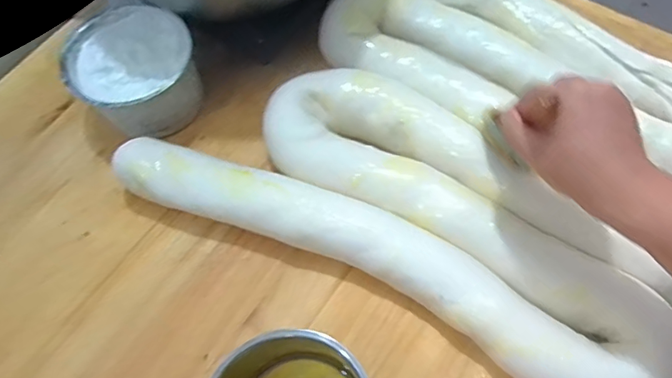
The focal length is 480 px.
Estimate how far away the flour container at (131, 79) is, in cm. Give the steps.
Edges: (61, 76), (200, 76)
True size ~ 15.6 cm
Apparent size = 200 - 61 = 139 px
Depth = focal length * true size / apparent size = 480 * 15.6 / 139 = 53.9 cm
